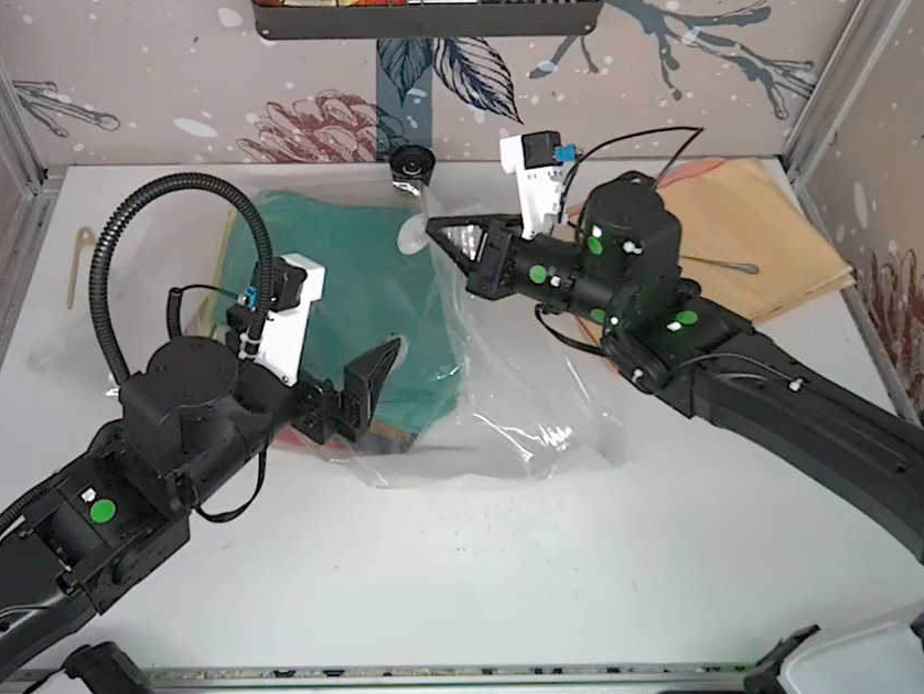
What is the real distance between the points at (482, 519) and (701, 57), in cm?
73.7
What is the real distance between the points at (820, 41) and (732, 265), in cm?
35.4
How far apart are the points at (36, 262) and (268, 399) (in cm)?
68.9
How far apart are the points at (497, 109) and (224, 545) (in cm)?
73.4
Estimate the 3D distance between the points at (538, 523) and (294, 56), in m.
0.702
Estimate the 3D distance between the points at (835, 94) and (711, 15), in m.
0.218
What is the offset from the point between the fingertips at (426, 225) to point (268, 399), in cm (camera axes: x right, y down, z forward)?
-12.7, 13.0, -16.8
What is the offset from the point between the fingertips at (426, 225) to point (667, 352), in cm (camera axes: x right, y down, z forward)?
16.7, 9.5, -16.9
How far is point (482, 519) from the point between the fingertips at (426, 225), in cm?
35.3
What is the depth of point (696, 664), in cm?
80.7
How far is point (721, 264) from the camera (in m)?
1.112
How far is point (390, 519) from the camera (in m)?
0.889
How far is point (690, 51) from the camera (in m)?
1.169
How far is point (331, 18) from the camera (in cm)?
92.0
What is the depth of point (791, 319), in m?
1.059
